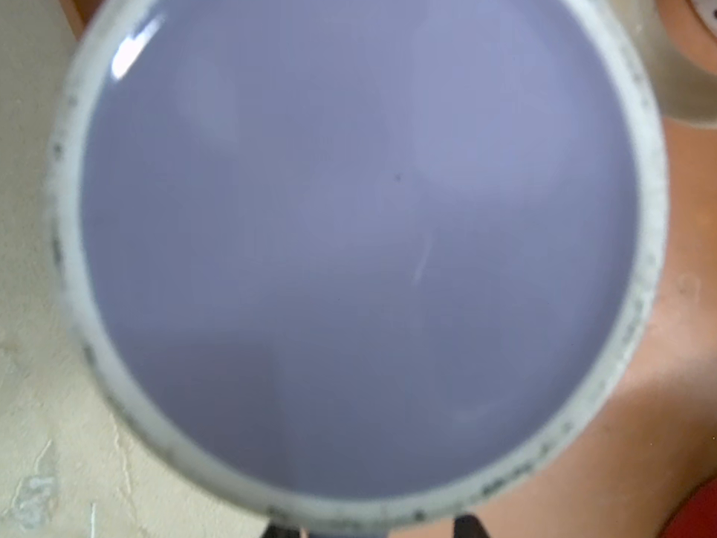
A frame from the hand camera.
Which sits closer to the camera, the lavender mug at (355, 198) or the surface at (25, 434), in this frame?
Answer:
The lavender mug at (355, 198)
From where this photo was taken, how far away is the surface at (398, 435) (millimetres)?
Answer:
65 millimetres
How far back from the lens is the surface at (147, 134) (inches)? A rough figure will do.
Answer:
2 inches
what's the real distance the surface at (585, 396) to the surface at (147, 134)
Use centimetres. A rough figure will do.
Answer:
6 centimetres
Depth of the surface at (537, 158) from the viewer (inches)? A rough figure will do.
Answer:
2 inches
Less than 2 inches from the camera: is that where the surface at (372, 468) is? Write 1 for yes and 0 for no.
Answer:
0
